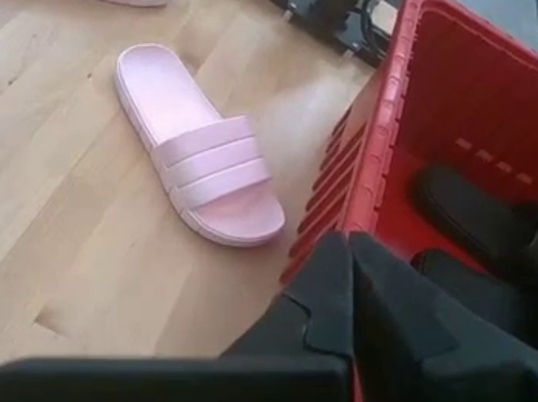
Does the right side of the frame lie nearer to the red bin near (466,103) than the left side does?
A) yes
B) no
A) yes
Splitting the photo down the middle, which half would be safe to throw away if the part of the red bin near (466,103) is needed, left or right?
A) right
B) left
B) left
